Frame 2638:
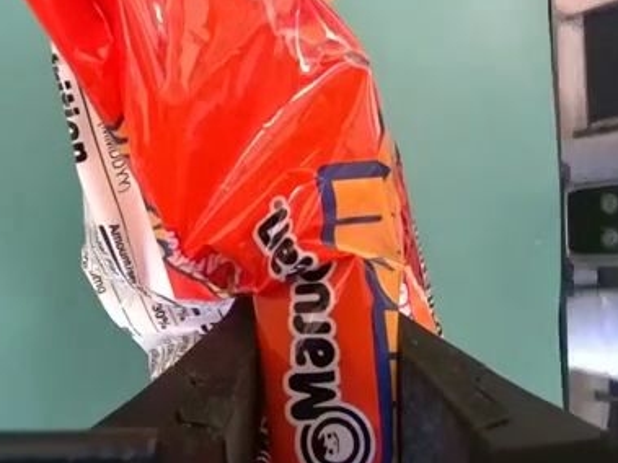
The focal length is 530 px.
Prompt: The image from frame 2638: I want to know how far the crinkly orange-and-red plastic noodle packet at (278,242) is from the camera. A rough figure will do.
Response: approximately 8cm

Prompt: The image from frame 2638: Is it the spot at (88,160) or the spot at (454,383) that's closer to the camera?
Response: the spot at (454,383)

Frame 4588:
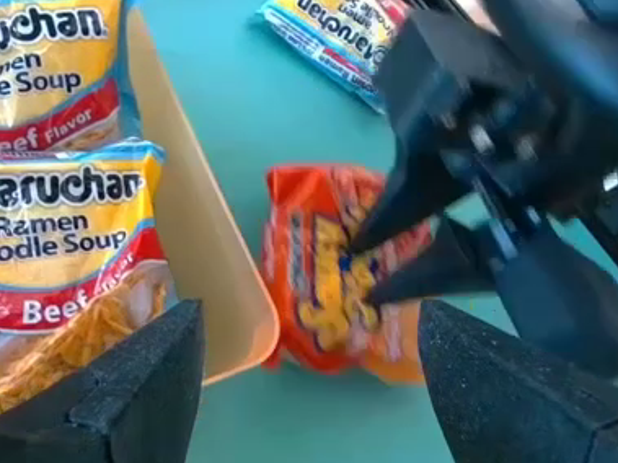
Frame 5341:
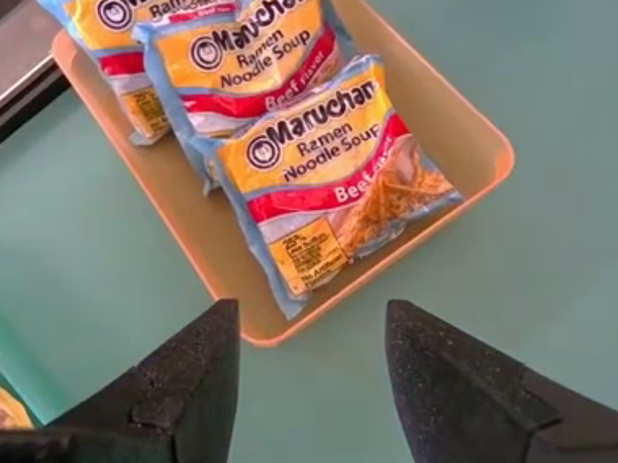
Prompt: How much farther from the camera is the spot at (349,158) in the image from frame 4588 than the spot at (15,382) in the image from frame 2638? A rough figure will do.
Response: 27cm

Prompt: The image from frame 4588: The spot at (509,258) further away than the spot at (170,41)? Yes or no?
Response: no

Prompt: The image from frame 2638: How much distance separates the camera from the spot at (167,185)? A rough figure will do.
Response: approximately 8cm

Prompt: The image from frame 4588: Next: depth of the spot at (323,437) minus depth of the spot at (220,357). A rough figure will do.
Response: approximately 4cm

